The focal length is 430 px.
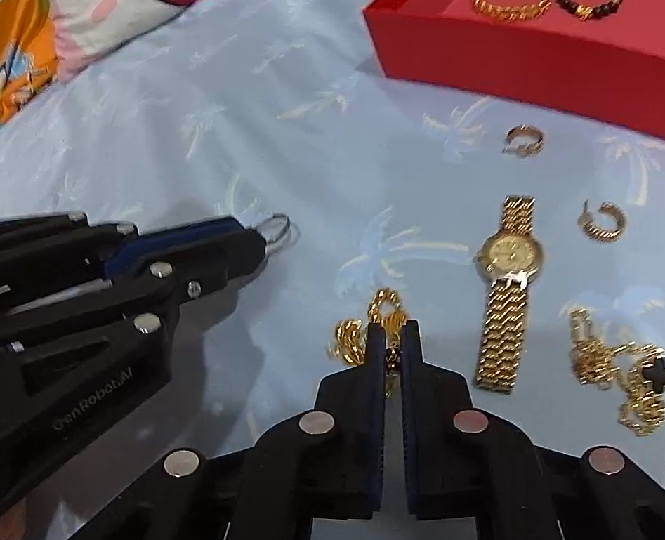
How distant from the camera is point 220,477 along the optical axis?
7.5cm

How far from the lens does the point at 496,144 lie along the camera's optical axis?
184 millimetres

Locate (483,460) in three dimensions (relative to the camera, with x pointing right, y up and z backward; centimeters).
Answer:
(2.6, -3.5, -7.0)

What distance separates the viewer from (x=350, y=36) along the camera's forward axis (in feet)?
0.944

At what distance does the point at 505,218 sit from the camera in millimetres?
157

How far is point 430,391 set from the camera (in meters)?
0.093

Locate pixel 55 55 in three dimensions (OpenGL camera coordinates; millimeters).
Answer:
(-406, 283, -469)

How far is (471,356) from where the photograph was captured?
0.133 metres

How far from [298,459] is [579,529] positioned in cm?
5.2

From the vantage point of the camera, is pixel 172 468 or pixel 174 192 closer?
pixel 172 468

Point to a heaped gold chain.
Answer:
[354,338]

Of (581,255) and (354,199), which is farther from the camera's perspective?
(354,199)

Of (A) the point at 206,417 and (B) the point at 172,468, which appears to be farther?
(A) the point at 206,417

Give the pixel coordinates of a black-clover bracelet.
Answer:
(631, 377)

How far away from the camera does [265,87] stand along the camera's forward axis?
10.76 inches

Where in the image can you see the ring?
(278,227)

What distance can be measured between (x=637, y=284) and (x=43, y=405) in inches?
7.01

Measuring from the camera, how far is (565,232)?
14.8 cm

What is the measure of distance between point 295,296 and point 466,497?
11.1 centimetres

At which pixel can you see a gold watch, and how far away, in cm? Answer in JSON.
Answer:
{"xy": [508, 293], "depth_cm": 13.7}

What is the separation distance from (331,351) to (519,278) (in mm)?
70
